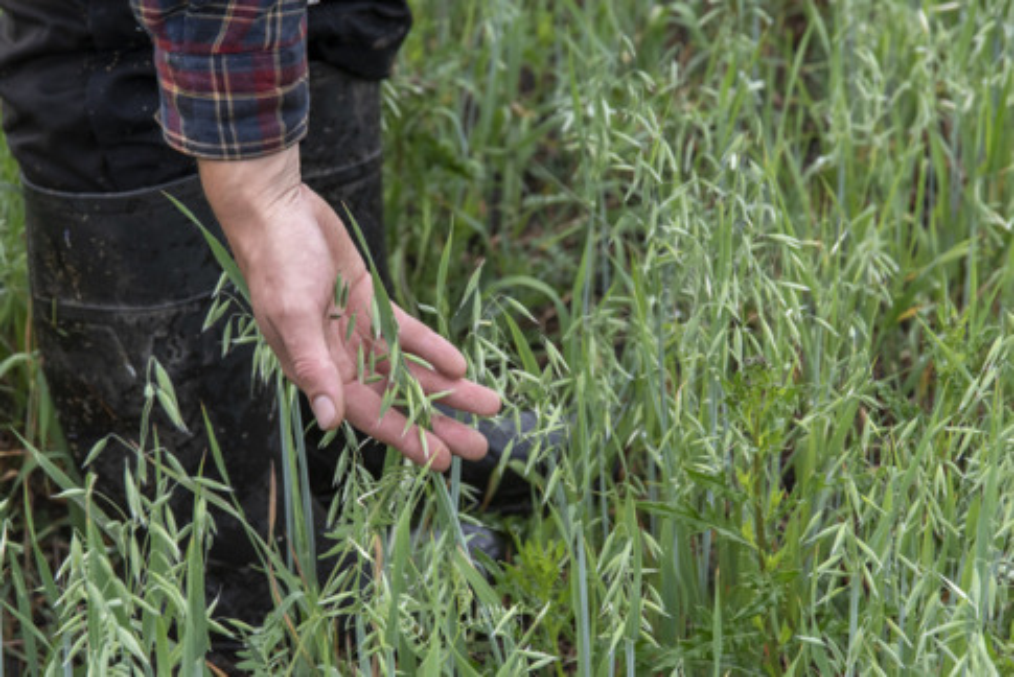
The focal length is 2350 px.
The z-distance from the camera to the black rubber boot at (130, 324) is 1.77 meters.
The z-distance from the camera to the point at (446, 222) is 2.36 meters.
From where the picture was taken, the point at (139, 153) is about 1.74 meters away.
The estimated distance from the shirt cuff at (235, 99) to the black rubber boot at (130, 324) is 0.30 meters.
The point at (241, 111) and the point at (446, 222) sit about 0.84 meters from each other.
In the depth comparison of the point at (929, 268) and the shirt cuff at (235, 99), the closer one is the shirt cuff at (235, 99).
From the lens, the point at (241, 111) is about 1.53 meters away.
